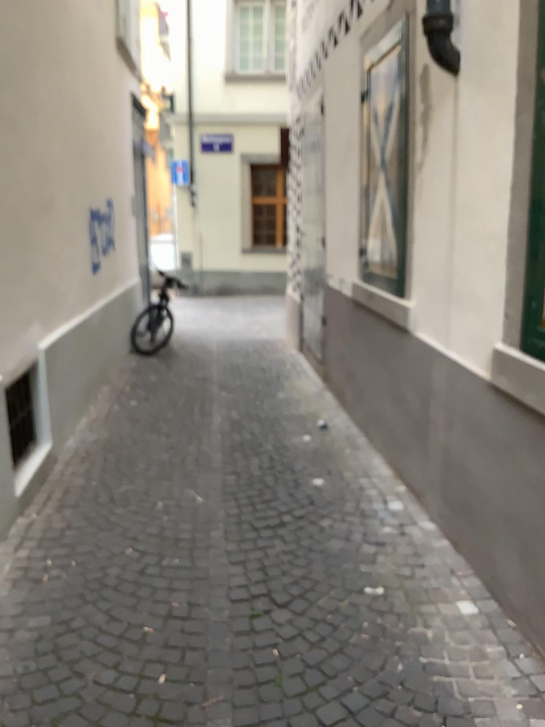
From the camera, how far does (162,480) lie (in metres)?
3.66

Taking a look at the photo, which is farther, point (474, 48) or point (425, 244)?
point (425, 244)

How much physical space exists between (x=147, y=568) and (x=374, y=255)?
8.04 feet

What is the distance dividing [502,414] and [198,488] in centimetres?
187

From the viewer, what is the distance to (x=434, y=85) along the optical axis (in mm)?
2902

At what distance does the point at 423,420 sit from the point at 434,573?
86 centimetres

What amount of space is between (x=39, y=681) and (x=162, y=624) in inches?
18.4

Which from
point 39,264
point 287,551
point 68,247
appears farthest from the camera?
point 68,247

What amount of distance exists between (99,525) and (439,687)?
1.77 meters

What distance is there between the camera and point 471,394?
2.63 m

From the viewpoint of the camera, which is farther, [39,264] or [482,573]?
[39,264]

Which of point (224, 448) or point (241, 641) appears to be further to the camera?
point (224, 448)

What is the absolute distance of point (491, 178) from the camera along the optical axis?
2352mm

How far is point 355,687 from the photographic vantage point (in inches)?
79.1

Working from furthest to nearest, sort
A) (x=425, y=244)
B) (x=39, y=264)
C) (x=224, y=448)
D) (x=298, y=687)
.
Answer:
(x=224, y=448) > (x=39, y=264) > (x=425, y=244) > (x=298, y=687)

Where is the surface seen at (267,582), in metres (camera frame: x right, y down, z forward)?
(-0.03, 0.94, 2.62)

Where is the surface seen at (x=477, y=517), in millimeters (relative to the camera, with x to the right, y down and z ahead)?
(846, 647, 2570)

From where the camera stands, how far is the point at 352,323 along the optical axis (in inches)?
183

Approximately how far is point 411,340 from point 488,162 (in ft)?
4.07

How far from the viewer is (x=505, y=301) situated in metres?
2.26

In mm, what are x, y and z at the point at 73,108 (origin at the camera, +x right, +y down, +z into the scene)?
(-1538, -1950, 4754)

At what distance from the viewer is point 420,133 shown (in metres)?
3.12

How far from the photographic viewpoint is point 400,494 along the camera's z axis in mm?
3416
